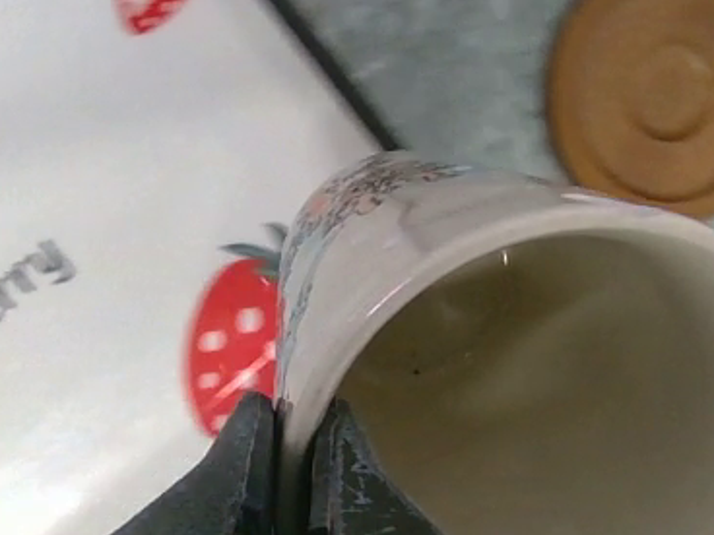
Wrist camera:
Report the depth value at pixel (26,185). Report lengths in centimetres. 30.7
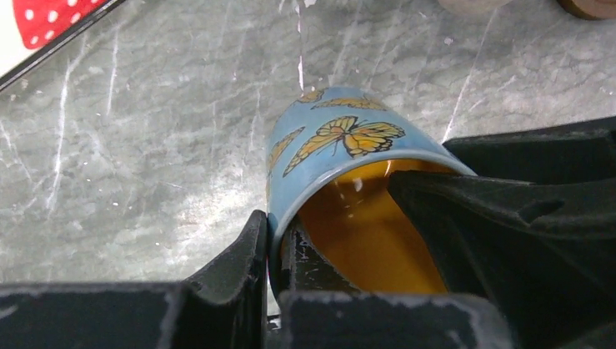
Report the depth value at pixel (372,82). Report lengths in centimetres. 28.0
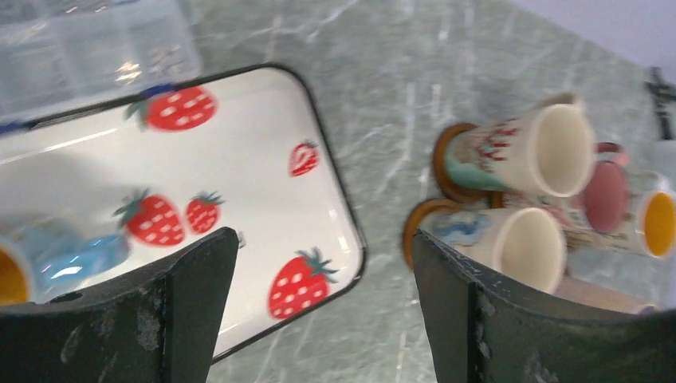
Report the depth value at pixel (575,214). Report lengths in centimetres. 39.2
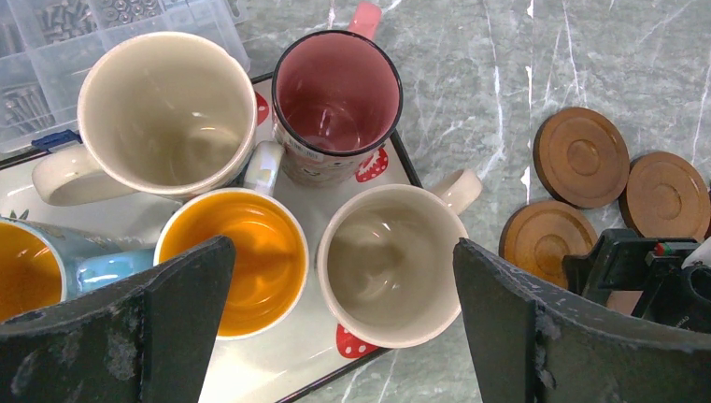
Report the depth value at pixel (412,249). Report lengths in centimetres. 31.6
